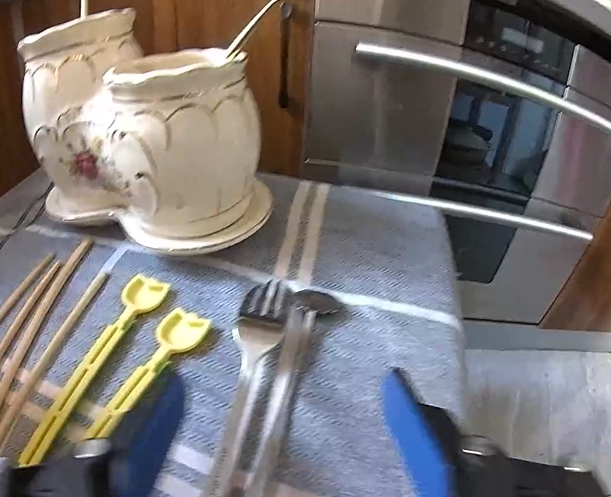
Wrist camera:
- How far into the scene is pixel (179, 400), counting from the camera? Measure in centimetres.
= 9.5
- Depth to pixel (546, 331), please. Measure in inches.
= 29.4
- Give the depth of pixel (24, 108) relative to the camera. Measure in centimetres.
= 17.1
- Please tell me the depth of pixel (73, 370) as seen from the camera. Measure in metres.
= 0.148
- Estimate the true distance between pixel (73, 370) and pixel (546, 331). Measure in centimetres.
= 95.4
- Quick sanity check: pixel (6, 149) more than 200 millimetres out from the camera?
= Yes.
